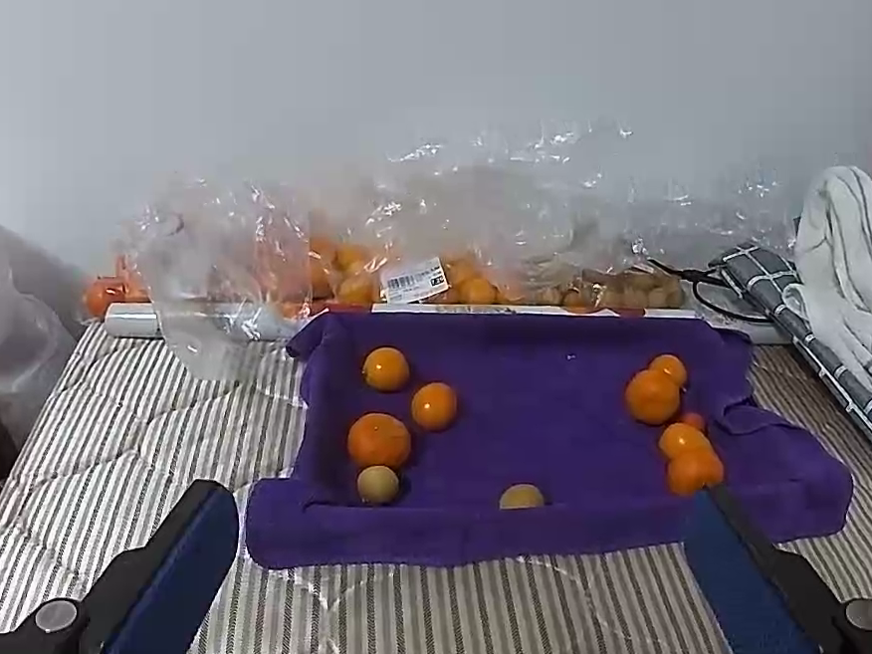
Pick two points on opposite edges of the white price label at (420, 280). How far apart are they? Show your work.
Physical size ≈ 6.0 cm
Edge pixels: (382, 291), (445, 274)
Size in the image = √((445 − 382)² + (291 − 274)²) = 65 px
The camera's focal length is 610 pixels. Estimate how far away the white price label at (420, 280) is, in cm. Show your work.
Distance from the camera = focal length × physical size / size in the image = 610 × 6.0 / 65 = 56.3 cm
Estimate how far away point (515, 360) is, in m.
0.51
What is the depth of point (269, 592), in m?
0.32
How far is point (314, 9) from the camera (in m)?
0.51
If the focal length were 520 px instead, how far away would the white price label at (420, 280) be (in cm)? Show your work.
Distance from the camera = focal length × physical size / size in the image = 520 × 6.0 / 65 = 48.0 cm
